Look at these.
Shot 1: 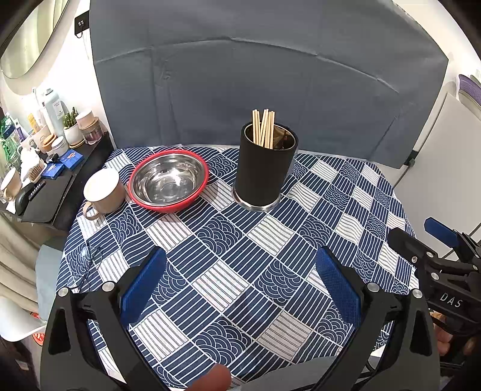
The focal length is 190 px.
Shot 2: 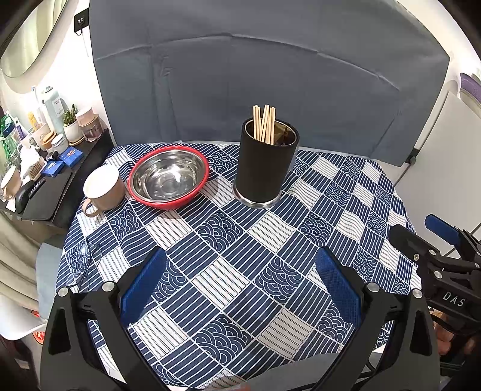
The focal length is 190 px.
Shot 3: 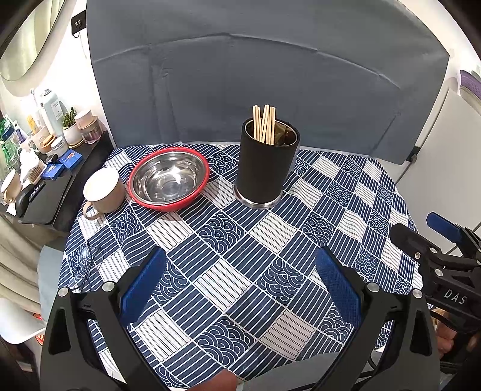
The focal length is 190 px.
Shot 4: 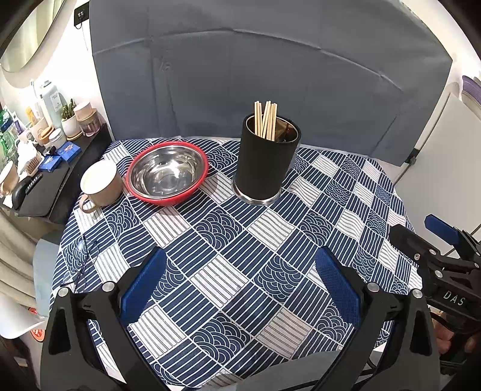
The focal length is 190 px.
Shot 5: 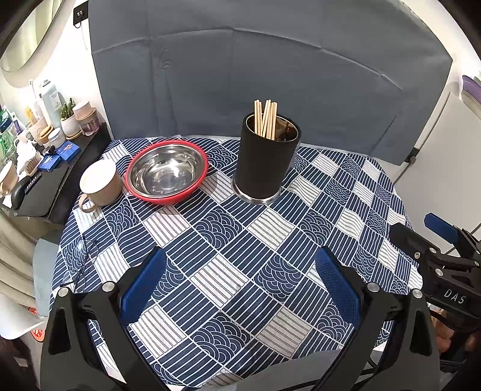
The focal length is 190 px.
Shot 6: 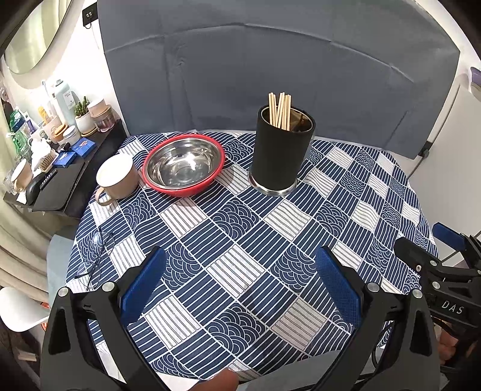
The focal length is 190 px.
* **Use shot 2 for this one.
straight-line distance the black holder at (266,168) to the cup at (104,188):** 33.8 cm.
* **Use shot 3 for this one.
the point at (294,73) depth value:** 37.0 cm.
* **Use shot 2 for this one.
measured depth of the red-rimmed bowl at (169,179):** 41.0 cm.
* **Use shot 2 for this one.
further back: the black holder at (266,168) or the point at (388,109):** The point at (388,109).
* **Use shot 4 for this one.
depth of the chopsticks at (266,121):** 34.0 cm.
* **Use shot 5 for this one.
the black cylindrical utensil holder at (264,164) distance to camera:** 32.1 cm.
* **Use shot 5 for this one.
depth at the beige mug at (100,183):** 30.3 cm.
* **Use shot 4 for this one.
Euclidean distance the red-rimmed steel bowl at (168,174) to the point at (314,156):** 42.4 cm.
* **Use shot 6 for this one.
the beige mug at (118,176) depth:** 33.1 cm.
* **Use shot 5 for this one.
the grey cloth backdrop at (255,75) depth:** 37.9 cm.
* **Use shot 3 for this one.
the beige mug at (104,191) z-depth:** 31.5 cm.
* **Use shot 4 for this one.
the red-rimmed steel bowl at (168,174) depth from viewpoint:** 40.2 cm.
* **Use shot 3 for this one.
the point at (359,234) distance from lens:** 37.4 cm.
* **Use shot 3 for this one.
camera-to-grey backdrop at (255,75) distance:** 37.8 cm.
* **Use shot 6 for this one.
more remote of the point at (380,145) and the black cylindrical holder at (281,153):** The point at (380,145).
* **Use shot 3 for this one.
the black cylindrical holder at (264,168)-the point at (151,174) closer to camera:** The black cylindrical holder at (264,168).
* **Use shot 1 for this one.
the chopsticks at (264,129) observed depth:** 35.2 cm.
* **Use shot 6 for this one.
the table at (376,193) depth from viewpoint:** 42.1 cm.
